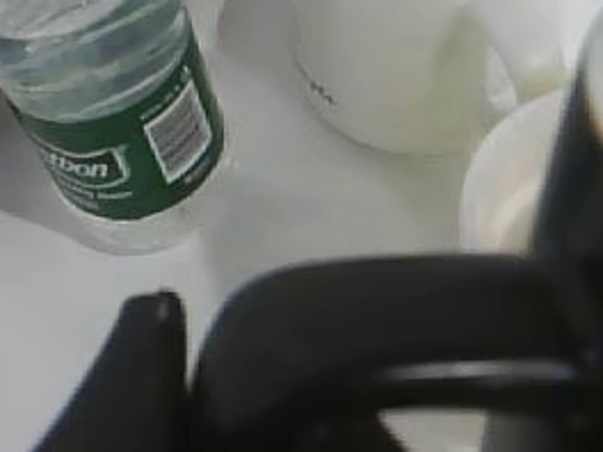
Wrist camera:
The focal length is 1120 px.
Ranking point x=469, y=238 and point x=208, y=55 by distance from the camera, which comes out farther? point x=208, y=55
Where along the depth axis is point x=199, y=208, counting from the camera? 35.9 cm
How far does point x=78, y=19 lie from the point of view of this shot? 27.8 cm
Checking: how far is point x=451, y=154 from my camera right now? 36.8 cm
